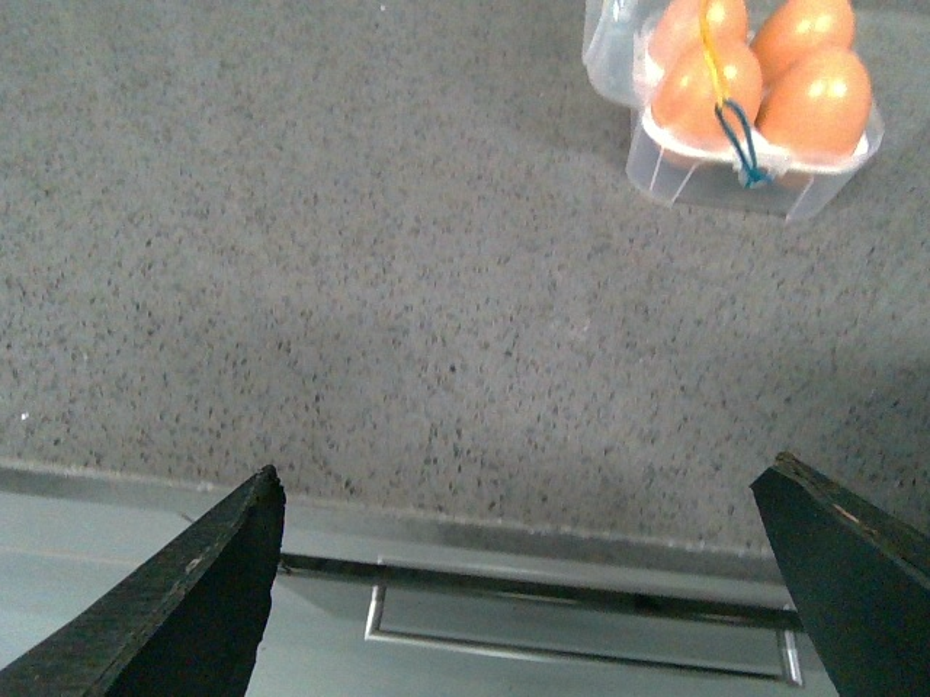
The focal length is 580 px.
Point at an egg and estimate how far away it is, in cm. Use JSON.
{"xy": [815, 109], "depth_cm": 22.8}
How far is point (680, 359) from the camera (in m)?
0.22
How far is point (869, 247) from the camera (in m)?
0.26
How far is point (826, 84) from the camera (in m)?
0.23
